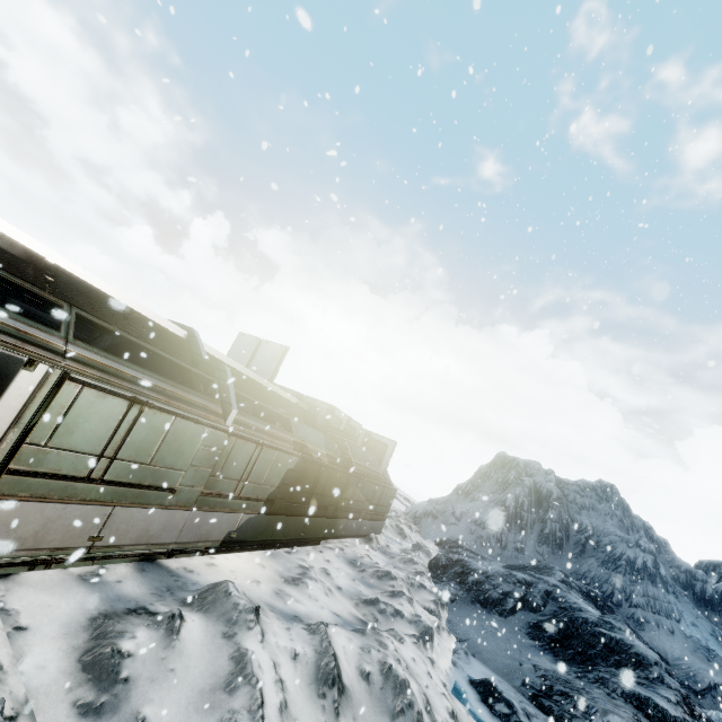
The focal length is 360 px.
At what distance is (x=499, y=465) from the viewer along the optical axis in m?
38.1

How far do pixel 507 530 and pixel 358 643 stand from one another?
2743cm

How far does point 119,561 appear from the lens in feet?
21.9

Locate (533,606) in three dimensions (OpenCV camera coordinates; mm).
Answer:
(7901, 11268, 16578)

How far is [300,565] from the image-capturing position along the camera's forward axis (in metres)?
10.7

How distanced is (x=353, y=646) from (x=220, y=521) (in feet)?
13.2

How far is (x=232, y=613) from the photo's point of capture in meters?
6.15

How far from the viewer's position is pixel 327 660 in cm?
641

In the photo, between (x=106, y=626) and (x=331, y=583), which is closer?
(x=106, y=626)

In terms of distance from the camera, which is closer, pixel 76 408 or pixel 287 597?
pixel 76 408

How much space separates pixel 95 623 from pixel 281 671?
9.43 ft

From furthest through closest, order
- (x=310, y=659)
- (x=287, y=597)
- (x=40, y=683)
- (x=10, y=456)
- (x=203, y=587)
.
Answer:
(x=287, y=597) > (x=203, y=587) > (x=310, y=659) > (x=10, y=456) > (x=40, y=683)

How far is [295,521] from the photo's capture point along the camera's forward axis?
38.4 feet

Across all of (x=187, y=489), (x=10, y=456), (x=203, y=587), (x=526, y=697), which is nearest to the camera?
(x=10, y=456)

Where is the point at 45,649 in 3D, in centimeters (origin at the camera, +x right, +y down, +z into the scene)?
(-396, 362, 454)

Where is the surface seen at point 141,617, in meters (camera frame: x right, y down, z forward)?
(-3.25, 3.80, 5.34)

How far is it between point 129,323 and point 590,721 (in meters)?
15.9

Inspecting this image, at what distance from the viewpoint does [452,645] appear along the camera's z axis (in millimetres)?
12297

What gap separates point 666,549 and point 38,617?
45.9 m

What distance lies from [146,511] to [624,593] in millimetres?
31693

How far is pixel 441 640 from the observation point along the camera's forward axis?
11945mm

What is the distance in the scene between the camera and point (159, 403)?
6.77 meters
